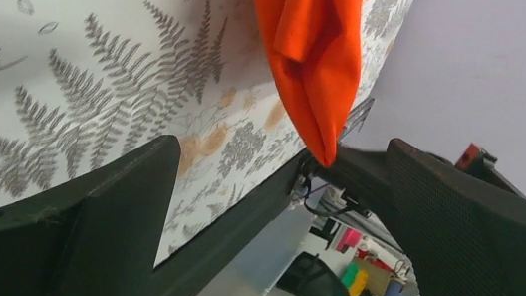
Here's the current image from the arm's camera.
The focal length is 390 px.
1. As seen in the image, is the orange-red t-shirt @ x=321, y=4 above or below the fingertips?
above
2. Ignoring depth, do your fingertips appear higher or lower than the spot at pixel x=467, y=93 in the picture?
lower
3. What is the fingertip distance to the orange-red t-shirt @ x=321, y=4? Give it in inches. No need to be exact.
3
